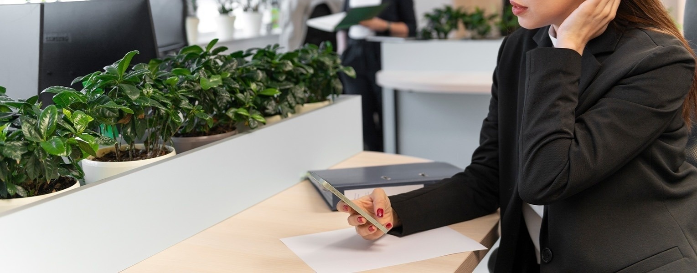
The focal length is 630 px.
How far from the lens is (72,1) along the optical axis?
135cm

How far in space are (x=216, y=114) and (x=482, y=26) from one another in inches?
95.4

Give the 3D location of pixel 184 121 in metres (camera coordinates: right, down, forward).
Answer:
(-0.35, -0.03, 1.36)

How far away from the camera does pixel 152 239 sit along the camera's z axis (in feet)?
3.79

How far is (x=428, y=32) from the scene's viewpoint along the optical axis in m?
3.56

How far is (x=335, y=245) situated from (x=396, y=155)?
2.31ft

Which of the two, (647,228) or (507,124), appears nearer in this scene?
(647,228)

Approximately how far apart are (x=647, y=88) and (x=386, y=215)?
53 centimetres

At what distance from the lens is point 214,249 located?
1.19 meters

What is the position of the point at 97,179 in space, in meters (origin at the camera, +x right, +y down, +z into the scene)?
(-0.45, 0.08, 1.12)

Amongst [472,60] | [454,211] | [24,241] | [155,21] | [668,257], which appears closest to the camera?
[24,241]

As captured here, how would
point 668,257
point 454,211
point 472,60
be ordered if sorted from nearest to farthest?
point 668,257, point 454,211, point 472,60

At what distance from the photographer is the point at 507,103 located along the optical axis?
1.39m

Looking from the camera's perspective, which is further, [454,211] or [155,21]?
[155,21]

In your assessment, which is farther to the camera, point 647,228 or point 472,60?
point 472,60

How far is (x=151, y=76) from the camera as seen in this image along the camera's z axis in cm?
122

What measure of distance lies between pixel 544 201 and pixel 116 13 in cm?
99

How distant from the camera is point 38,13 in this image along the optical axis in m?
1.26

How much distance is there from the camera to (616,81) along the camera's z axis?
3.58 ft

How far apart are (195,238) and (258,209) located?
0.20 meters

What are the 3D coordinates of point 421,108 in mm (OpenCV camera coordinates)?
(396, -149, 3379)

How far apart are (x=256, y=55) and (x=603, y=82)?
0.85 m

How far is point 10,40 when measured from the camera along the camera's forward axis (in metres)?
1.22
